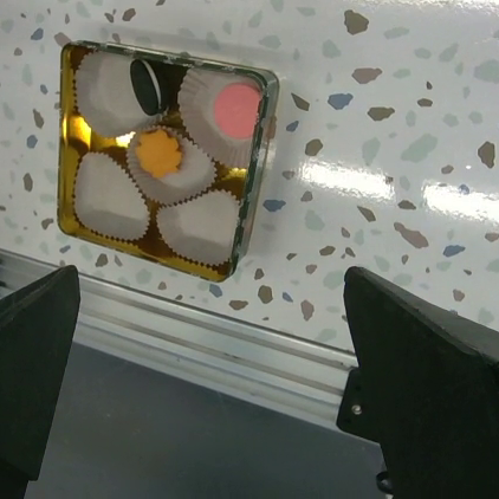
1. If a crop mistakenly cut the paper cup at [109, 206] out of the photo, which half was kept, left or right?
right
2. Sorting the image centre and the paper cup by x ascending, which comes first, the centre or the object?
the object
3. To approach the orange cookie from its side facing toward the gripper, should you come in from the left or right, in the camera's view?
right
